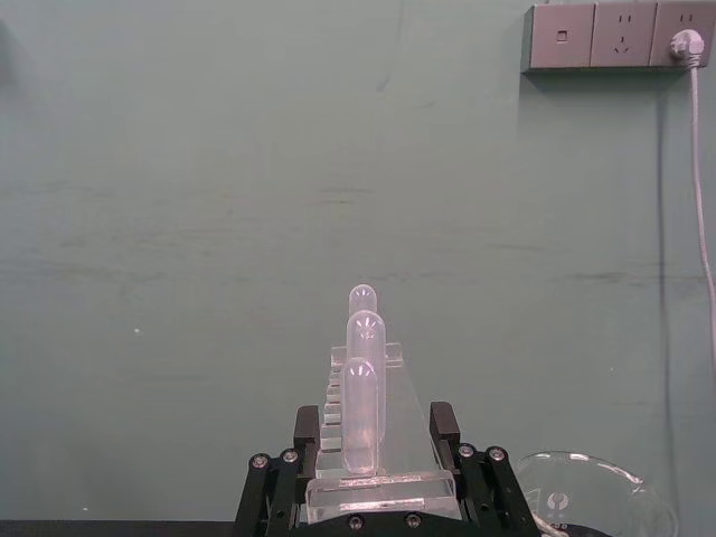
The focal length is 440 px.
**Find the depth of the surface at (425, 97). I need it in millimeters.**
661 mm.

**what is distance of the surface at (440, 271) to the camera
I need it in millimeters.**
706 mm.

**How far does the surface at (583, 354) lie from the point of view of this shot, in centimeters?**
72.6 cm.

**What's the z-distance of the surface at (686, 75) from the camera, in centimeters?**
64.7 cm.

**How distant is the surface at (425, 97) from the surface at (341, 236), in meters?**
0.246 m.

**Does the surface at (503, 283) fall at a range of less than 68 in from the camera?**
Yes.

